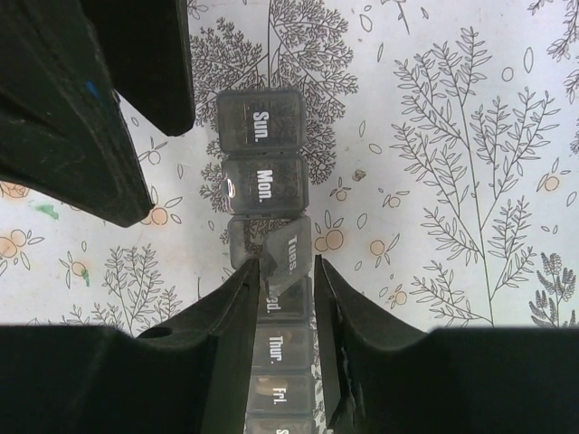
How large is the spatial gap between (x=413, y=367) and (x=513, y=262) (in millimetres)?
195

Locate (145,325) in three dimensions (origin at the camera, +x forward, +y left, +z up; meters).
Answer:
(0.209, 0.085, -0.062)

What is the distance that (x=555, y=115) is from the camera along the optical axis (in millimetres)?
177

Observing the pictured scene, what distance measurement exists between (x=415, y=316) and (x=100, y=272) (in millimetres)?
182

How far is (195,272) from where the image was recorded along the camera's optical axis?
200mm

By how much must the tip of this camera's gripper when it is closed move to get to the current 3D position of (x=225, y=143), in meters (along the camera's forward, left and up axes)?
(0.011, 0.028, 0.054)

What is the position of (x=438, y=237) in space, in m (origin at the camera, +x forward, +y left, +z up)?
(0.193, -0.081, -0.009)

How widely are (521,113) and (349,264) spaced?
0.382 ft

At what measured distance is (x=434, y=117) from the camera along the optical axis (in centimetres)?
17.8

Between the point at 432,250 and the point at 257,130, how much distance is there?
11.5 centimetres

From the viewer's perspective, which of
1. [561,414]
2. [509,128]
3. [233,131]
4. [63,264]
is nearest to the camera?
[561,414]

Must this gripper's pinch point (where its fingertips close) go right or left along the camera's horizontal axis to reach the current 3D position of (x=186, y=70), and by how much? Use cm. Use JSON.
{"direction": "left", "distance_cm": 3.2}

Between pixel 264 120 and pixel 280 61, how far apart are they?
3.8 cm

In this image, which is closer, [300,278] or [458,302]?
[300,278]

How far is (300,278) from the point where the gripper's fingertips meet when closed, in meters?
0.02

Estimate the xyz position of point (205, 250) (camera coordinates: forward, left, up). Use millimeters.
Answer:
(197, 47, -16)

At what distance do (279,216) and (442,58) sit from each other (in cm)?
11.1

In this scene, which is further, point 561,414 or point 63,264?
point 63,264

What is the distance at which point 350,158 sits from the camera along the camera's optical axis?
0.18 m

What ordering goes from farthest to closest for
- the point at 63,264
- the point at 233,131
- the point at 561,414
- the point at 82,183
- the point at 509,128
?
1. the point at 63,264
2. the point at 509,128
3. the point at 233,131
4. the point at 82,183
5. the point at 561,414

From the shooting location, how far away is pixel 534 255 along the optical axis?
195 millimetres

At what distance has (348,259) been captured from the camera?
19.7 centimetres

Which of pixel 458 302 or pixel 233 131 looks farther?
pixel 458 302

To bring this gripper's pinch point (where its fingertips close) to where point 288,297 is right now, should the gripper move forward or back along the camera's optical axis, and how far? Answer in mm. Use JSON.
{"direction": "forward", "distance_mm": 27}

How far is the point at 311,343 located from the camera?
0.18 m

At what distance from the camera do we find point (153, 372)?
0.143 feet

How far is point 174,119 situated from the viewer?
13.0 cm
